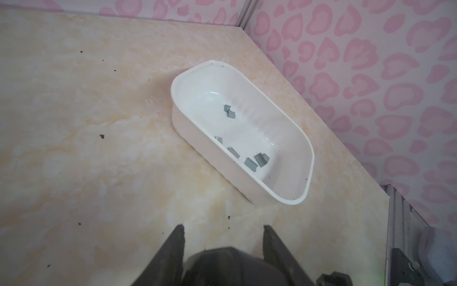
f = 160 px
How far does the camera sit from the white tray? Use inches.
12.6 inches
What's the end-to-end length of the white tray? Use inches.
9.6 inches
